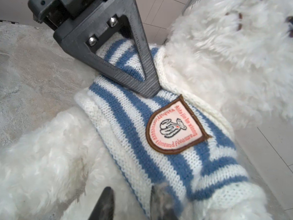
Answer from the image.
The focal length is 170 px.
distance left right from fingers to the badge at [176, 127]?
right: 3 cm
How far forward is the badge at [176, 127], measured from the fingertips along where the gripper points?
4 cm
